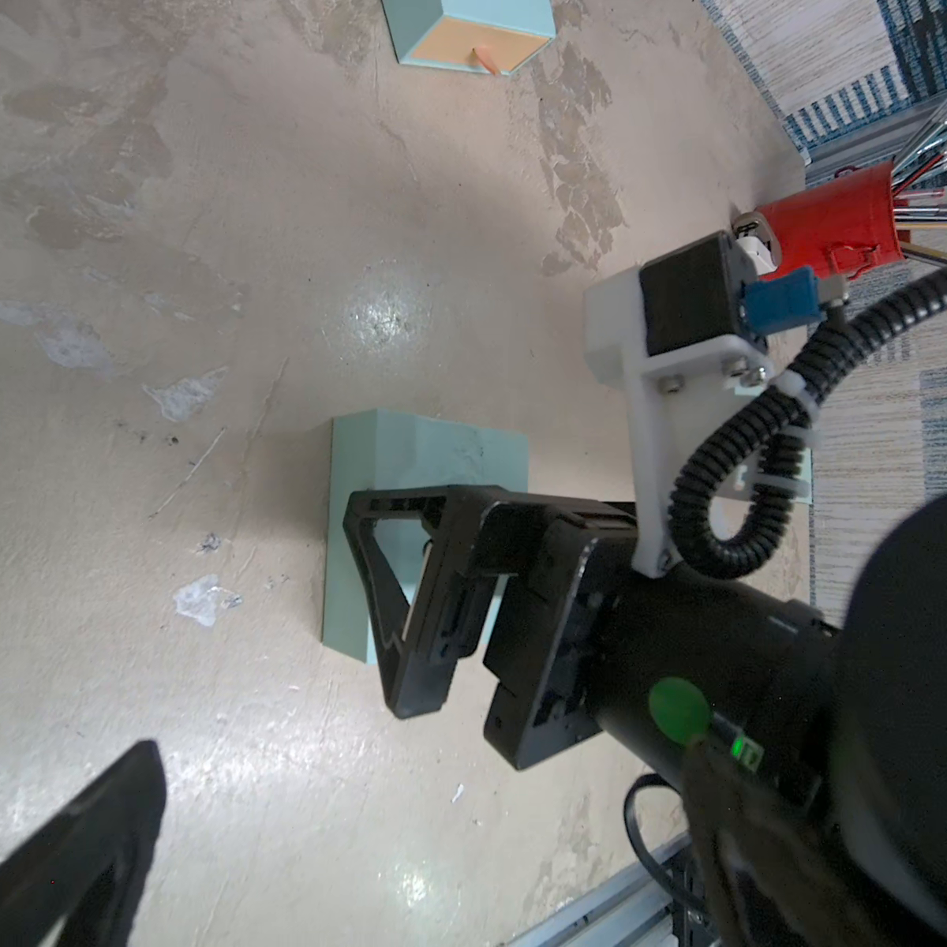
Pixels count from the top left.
After a 5 centimeters push forward along its pointing axis, is the end effector still shy of the mint-green box @ (433, 458)? Yep
